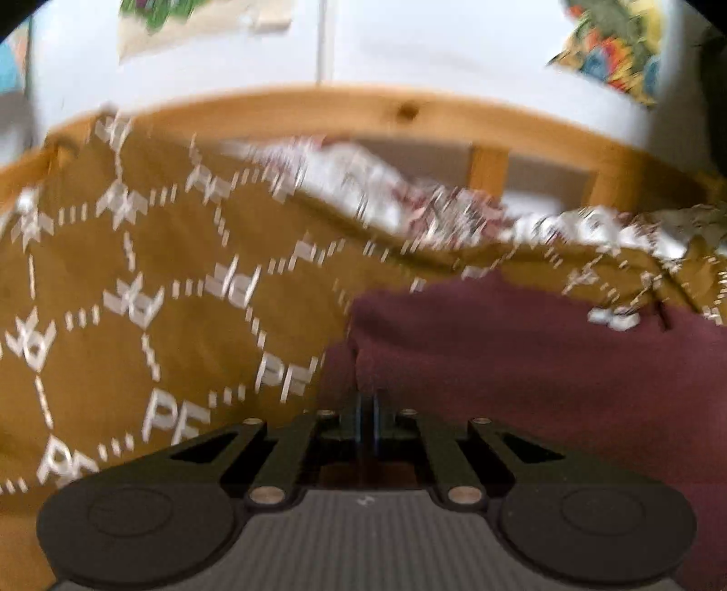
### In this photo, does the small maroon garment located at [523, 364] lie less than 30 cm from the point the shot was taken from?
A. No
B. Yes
B

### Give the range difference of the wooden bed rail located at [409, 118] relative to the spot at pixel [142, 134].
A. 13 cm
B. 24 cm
A

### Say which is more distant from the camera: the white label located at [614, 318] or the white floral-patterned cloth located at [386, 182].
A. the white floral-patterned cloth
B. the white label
A

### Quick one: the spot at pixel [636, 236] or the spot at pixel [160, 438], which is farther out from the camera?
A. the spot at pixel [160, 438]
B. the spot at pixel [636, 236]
B

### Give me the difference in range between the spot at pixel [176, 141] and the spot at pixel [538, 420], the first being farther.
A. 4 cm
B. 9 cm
A

